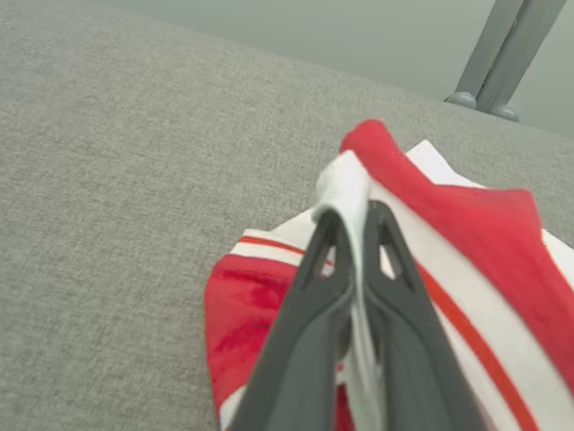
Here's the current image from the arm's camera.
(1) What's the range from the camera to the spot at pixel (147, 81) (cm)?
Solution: 26.8
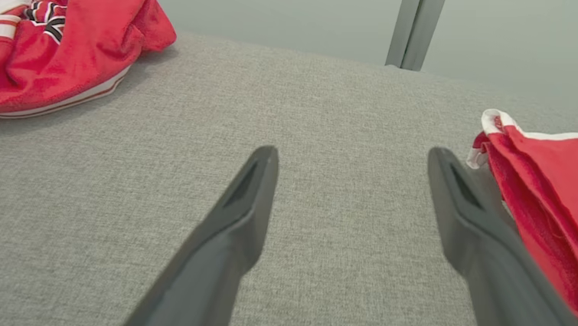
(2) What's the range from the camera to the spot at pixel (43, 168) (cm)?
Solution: 23.4
